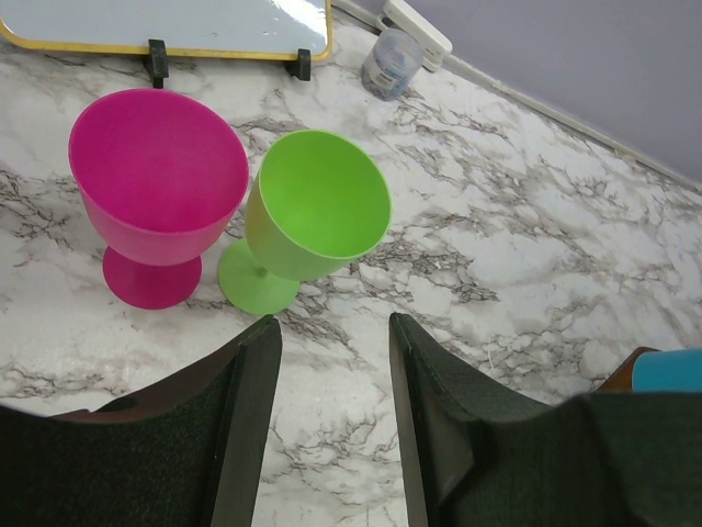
<question>right shift needed to reach the blue cup @ column 659, row 370? True or false?</question>
<answer>true</answer>
<question>remaining TCP advance to the blue cup @ column 659, row 370? Roughly is fine. Write numbers in words.</question>
<answer>nine centimetres</answer>
